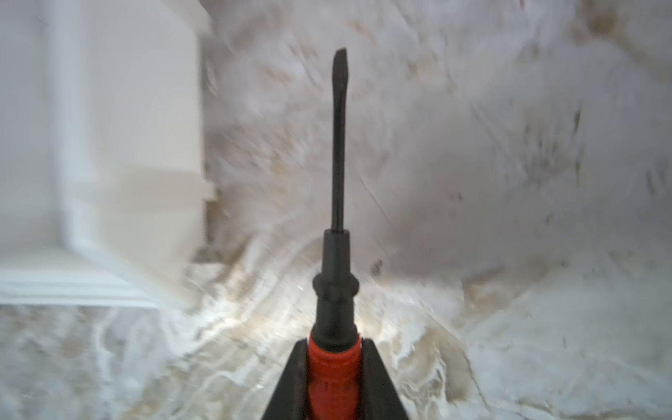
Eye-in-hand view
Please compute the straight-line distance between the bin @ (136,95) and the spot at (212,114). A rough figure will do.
56 millimeters
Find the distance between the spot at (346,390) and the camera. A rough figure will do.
79 millimeters
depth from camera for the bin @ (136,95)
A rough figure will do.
103 millimeters
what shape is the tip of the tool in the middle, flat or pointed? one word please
flat
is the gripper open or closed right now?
it's closed around the handle of a tool.
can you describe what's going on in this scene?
a gripper at the bottom of the view is holding a screwdriver with a red and black handle, its tip pointing away from the camera. below it is a blurry, pale marbled surface with brownish patches. a white plastic box-like object sits off to the left.
